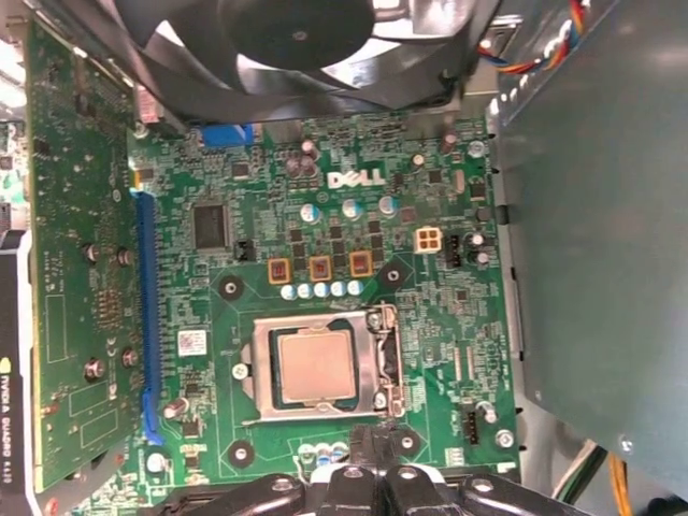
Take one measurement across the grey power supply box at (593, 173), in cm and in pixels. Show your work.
Real span ≈ 13.1 cm
Edges: (593, 30), (593, 439)
Span in pixels = 439 - 30 = 409 px
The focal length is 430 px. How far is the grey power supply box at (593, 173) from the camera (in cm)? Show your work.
Depth = focal length * real span / span in pixels = 430 * 13.1 / 409 = 13.8 cm
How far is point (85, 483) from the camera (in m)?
0.147
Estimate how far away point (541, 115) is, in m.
0.164
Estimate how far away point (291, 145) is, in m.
0.200
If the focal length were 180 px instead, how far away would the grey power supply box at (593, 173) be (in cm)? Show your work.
Depth = focal length * real span / span in pixels = 180 * 13.1 / 409 = 5.8 cm
